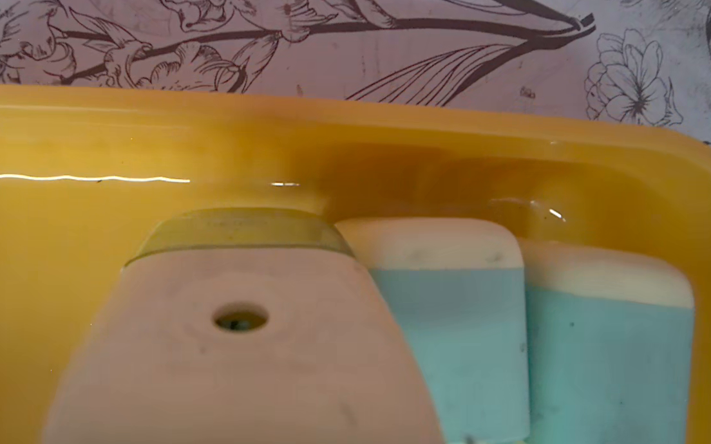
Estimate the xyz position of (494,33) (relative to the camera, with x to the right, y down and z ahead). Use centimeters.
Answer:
(7.1, -9.5, 24.8)

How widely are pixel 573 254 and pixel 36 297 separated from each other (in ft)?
0.716

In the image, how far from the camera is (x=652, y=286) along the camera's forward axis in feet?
0.569

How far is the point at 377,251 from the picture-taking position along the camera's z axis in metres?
0.146

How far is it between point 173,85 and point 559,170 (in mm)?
181

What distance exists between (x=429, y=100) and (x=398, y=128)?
92 mm

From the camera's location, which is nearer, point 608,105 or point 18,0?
point 18,0

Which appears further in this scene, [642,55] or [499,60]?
[642,55]

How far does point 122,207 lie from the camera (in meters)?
0.187

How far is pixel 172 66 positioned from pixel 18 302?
0.128 meters

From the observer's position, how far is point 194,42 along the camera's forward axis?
19.7cm

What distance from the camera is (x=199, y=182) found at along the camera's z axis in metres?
0.197

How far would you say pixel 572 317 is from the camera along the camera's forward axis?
0.165 m

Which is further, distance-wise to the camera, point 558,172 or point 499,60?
point 499,60

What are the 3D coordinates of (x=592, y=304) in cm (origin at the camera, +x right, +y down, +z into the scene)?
(7.1, 2.3, 16.6)

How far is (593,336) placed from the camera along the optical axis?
0.547 feet

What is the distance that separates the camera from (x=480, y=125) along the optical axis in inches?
6.44

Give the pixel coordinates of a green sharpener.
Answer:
(237, 354)
